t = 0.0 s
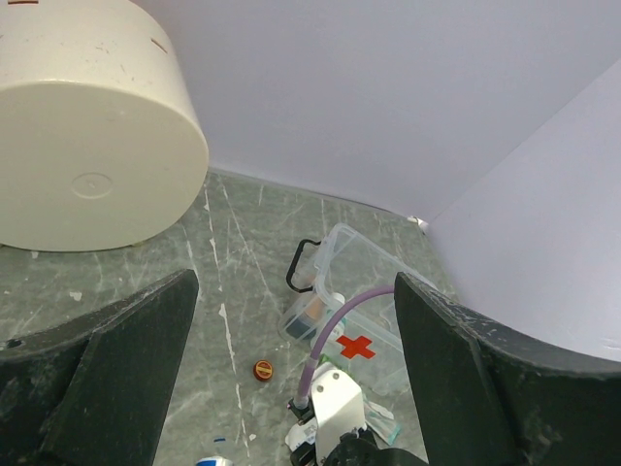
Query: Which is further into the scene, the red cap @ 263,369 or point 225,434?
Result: red cap @ 263,369
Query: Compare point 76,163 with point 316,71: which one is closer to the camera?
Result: point 76,163
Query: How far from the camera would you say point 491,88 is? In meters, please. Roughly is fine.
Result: 0.74
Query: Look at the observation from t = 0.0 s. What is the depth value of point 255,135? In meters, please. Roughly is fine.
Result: 0.69
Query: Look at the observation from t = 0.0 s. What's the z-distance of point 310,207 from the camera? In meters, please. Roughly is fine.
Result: 0.80
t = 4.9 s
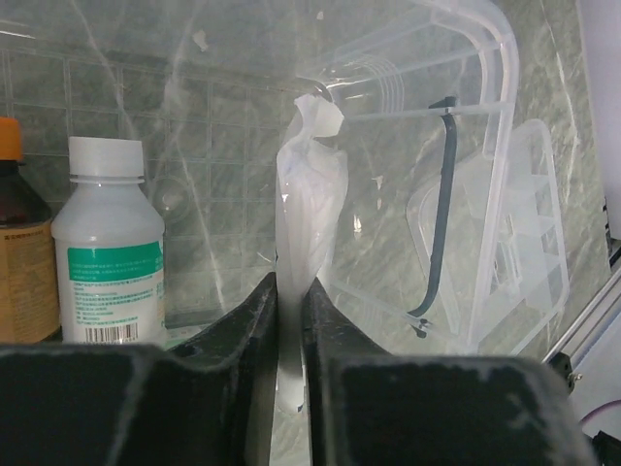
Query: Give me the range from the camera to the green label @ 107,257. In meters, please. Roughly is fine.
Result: 0.16
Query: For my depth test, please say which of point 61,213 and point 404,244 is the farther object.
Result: point 404,244
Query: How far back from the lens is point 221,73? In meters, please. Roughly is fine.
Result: 0.21
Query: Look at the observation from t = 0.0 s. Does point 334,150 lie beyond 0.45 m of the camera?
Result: Yes
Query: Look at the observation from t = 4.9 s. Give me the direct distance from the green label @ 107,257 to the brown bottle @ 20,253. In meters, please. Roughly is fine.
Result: 0.03
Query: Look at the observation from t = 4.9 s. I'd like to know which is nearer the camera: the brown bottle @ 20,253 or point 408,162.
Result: brown bottle @ 20,253
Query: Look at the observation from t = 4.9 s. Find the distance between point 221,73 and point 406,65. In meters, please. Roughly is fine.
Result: 0.13
